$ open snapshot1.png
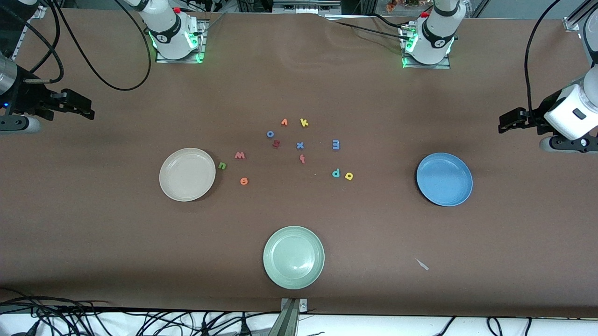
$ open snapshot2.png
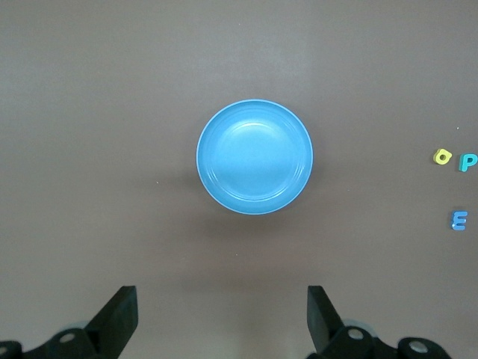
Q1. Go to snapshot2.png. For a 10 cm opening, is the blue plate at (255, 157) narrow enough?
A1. Nope

